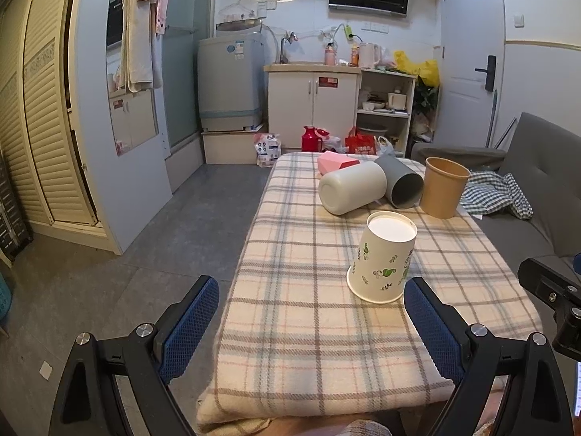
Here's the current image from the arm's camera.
**Question:** A robot must accept the correct claim about distance to the camera. Which does it accept: the white cup at [376, 277] is nearer or the brown cup at [445, 177] is nearer?
**Answer:** the white cup is nearer

**Question:** Does the white cup at [376, 277] fall short of being as close to the camera as the grey cup at [405, 187]?
**Answer:** no

**Question:** If you cut the photo in half but wanted to keep the brown cup at [445, 177], which half would you throw away, left or right?
**Answer:** left

